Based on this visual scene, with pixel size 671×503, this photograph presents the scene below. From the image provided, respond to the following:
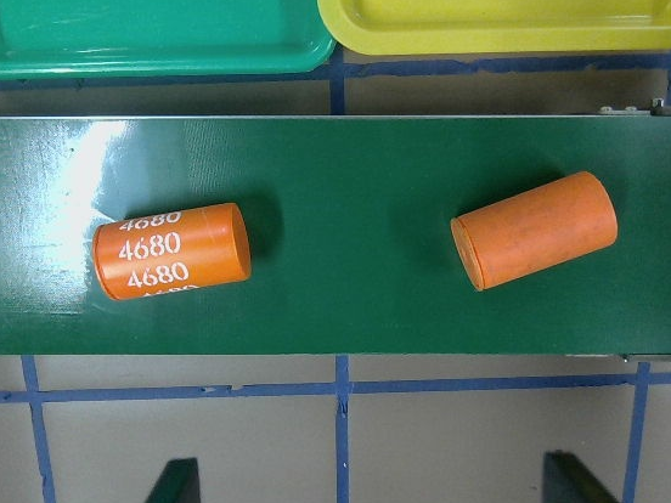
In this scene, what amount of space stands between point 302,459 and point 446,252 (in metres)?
0.22

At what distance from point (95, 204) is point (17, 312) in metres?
0.09

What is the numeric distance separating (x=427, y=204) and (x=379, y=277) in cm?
5.4

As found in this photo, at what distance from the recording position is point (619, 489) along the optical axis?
0.47 meters

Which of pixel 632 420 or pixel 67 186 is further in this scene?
pixel 632 420

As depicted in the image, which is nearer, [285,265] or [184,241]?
[184,241]

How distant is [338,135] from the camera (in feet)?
1.09

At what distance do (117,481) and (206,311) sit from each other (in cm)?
21.0

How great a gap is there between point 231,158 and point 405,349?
0.529 ft

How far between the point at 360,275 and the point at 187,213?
0.11m

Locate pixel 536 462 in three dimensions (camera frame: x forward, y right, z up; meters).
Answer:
(0.460, 0.165, -0.174)

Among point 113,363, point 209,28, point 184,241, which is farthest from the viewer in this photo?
point 113,363

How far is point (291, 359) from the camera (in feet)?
1.44

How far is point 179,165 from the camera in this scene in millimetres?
339

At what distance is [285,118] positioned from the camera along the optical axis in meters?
0.33

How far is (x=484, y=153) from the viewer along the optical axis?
33.9 centimetres

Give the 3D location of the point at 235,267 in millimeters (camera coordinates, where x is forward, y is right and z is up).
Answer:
(319, -57, -9)

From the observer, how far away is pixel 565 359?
44.1cm

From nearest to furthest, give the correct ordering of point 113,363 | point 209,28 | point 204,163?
point 204,163 < point 209,28 < point 113,363

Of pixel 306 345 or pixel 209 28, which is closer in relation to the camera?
pixel 306 345

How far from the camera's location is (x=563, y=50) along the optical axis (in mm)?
363

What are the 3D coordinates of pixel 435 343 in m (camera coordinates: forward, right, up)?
(0.359, 0.064, -0.059)

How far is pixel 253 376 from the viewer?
441 mm
